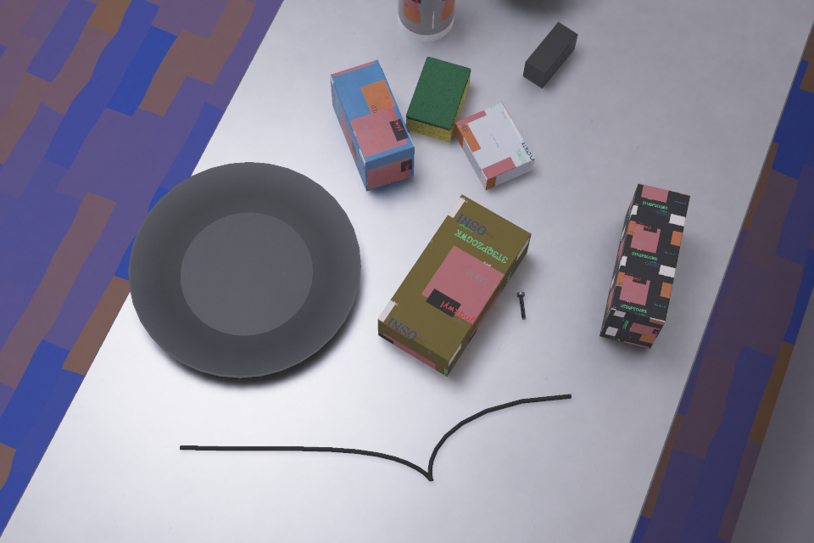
Query: what is distance of the plate located at (244, 270) to the camera
Use a full sentence.
Result: Seen from the camera, the plate located at (244, 270) lies at a depth of 1.54 meters.
Query: How much is the distance from the block located at (549, 55) to the plate located at (244, 270)? Use a full sentence.
Result: The real-world distance between the block located at (549, 55) and the plate located at (244, 270) is approximately 0.45 meters.
Query: Not the pixel distance, the real one: how far is the box located at (645, 266) from the point at (752, 131)? Use a full sentence.
Result: A straight line from the box located at (645, 266) to the point at (752, 131) would be 0.28 meters long.
Query: Please tell me the depth of the point at (92, 37) as seen from the camera. Use a full sentence.
Result: From the viewpoint of this photo, the point at (92, 37) is 2.44 meters away.
Query: From where this photo was taken, how far away is the block located at (549, 55)? Use a full sentence.
Result: The block located at (549, 55) lies at roughly 1.61 meters from the camera.
